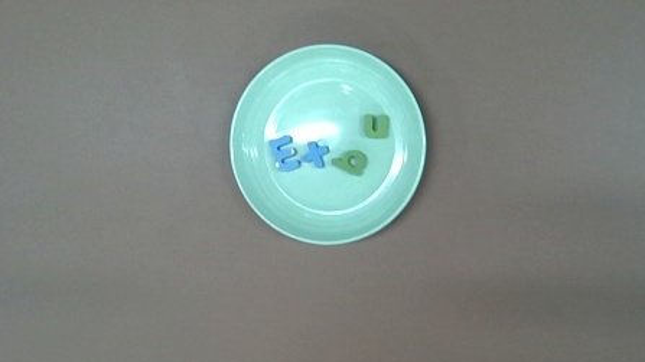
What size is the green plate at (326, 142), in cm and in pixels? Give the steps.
Actual size ≈ 19.9 cm
Edges: (327, 45), (327, 244)
Size in the image = 244 - 45 = 199 px
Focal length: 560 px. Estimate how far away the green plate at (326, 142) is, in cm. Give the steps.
Depth = focal length × actual size / size in the image = 560 × 19.9 / 199 = 56.0 cm
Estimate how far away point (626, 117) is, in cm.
55.3
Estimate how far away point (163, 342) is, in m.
0.64
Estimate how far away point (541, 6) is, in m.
0.55
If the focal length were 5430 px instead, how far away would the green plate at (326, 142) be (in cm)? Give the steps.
Depth = focal length × actual size / size in the image = 5430 × 19.9 / 199 = 543.0 cm
